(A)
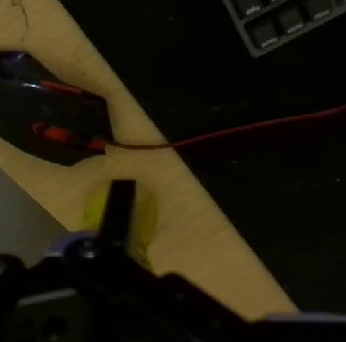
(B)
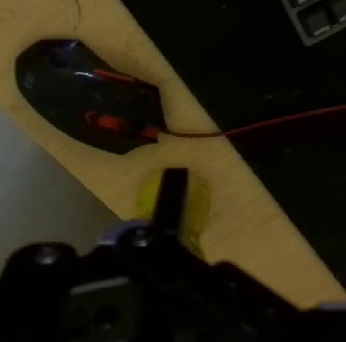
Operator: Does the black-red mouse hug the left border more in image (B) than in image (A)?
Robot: no
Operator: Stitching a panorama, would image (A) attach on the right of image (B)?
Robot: yes
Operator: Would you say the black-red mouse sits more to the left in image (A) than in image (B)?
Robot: yes
